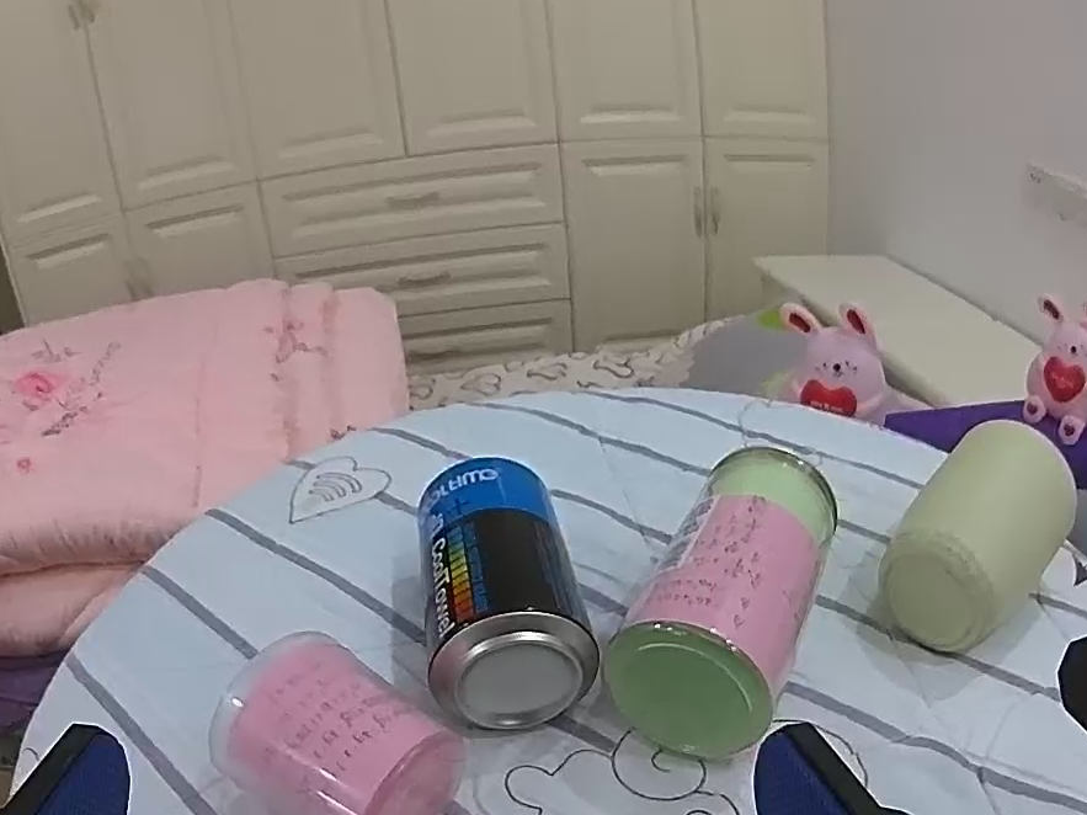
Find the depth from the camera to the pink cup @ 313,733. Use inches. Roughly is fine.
9
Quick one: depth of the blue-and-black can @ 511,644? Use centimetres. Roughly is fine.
26
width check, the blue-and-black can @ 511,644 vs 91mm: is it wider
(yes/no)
No.
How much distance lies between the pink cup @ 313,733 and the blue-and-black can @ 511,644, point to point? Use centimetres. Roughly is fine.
8
